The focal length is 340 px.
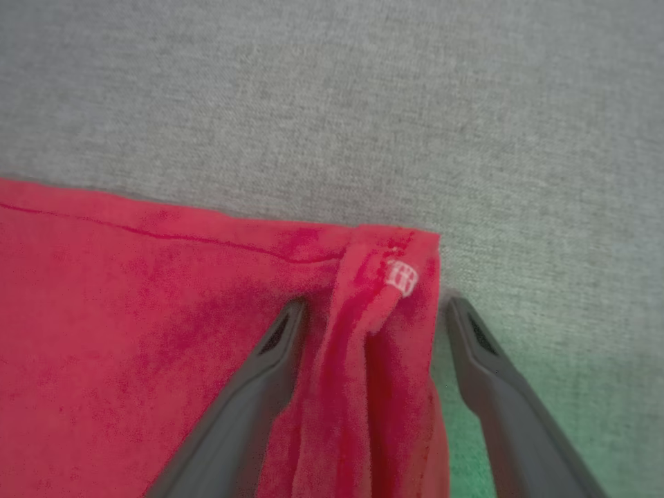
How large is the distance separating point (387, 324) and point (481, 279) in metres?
0.034

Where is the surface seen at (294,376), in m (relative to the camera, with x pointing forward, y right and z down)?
(0.088, -0.009, 0.032)

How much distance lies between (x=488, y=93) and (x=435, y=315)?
3.29 inches

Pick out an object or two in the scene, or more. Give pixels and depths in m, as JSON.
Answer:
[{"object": "white tag", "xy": [402, 278], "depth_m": 0.087}]

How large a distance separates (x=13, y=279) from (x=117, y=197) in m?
0.037

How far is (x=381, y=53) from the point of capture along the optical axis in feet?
0.402

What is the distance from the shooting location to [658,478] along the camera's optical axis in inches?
3.46

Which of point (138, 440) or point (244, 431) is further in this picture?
point (138, 440)

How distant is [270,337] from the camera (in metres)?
0.087

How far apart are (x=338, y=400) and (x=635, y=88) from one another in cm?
15.4

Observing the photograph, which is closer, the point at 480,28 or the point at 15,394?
the point at 15,394

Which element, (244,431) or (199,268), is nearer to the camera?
(244,431)

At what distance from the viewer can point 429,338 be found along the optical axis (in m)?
0.090

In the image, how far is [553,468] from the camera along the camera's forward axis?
0.173 feet

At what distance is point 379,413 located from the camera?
0.089 m

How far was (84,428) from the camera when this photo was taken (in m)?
0.095

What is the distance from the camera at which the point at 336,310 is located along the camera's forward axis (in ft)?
0.296

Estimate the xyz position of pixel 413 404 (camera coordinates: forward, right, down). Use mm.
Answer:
(87, 21, 40)
